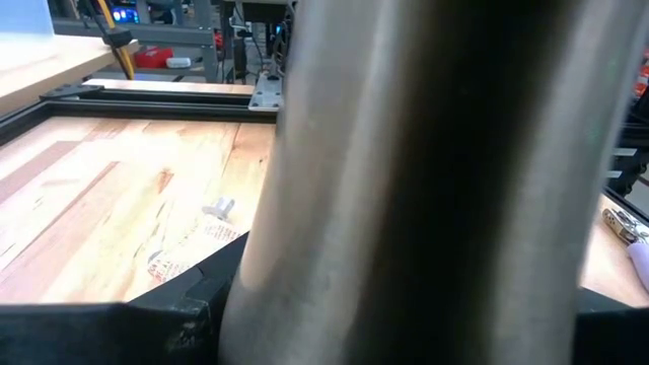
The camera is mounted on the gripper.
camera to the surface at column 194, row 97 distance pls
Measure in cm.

Close to 42.4 centimeters.

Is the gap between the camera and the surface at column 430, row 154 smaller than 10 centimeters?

Yes

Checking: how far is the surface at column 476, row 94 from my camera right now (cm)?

Somewhere near 4.6 centimeters.

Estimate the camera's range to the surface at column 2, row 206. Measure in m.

It's about 0.246 meters away.

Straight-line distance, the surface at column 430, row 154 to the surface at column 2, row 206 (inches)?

roughly 12.9 inches

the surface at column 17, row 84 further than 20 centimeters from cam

Yes

